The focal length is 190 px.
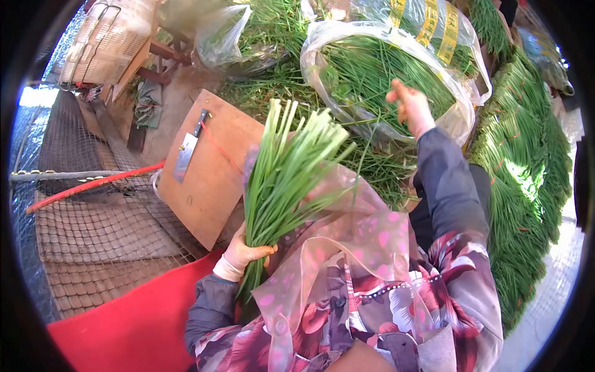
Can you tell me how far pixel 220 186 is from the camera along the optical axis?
54.9cm

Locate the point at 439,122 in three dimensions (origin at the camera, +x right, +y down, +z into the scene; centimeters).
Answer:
(47.4, -21.0, 48.9)

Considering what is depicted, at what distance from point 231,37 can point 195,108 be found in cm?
27.3

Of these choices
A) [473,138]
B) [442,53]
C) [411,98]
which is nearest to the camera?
[411,98]

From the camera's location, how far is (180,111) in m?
0.90

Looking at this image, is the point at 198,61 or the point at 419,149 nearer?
the point at 419,149

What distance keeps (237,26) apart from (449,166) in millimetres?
675

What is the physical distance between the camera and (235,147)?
0.53 metres

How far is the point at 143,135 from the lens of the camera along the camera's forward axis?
0.99 meters

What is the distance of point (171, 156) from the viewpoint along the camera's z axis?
0.59 metres

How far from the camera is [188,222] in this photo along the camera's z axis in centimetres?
59.4

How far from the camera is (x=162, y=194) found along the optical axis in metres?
0.62

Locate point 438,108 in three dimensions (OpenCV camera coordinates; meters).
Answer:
(0.486, -0.267, 0.493)

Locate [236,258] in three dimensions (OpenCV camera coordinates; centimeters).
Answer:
(-11.4, 13.2, 31.2)

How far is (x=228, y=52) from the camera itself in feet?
1.49

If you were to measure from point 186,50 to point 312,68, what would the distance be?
109.7cm

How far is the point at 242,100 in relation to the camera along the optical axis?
2.145ft

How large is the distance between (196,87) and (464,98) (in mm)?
1248

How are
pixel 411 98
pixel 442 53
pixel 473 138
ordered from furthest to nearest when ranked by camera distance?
pixel 473 138
pixel 442 53
pixel 411 98

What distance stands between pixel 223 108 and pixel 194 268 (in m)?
0.51

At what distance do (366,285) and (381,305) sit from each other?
0.121ft

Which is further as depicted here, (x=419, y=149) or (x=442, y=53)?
(x=442, y=53)

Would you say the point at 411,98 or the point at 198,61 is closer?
the point at 411,98
